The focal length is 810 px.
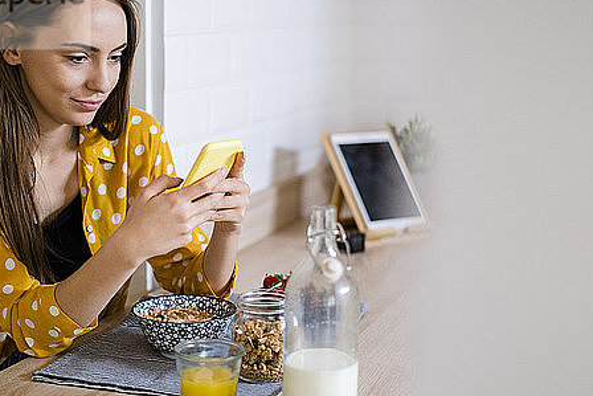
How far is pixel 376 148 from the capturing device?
190cm

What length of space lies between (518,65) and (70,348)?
3.03 ft

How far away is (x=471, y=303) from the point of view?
0.77 ft

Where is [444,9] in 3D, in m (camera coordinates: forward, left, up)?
(0.23, -0.04, 0.05)

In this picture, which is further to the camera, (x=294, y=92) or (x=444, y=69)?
(x=294, y=92)

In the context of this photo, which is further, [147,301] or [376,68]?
[376,68]

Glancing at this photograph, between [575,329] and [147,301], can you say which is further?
[147,301]

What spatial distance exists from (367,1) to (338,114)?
0.30m

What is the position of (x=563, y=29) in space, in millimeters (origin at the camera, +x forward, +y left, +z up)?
(215, -70, 44)

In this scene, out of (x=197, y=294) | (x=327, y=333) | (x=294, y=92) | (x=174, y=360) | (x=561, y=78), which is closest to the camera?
(x=561, y=78)

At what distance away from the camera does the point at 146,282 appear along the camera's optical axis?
4.53ft

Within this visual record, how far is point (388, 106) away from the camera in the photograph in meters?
2.12

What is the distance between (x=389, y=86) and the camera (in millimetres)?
2092

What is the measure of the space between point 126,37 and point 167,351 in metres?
0.42

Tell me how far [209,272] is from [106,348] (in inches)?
8.5

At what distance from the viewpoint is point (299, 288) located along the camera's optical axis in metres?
0.81

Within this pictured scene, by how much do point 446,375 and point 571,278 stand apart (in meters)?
0.05

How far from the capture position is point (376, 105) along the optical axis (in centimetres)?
215

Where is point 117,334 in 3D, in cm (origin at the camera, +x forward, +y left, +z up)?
(109, 24, -18)

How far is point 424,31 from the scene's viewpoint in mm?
238

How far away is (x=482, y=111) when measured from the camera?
23 cm

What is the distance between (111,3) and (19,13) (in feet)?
0.39

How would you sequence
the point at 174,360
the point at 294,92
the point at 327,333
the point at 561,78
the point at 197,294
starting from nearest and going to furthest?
the point at 561,78
the point at 327,333
the point at 174,360
the point at 197,294
the point at 294,92
